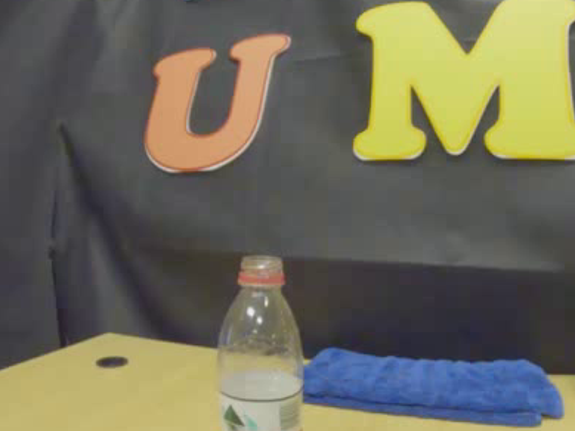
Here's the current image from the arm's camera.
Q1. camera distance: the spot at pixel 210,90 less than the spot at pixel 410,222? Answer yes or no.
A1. no

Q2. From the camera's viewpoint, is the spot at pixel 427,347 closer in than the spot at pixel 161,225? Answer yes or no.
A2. yes

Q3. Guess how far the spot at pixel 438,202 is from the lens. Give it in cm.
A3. about 68.9 cm

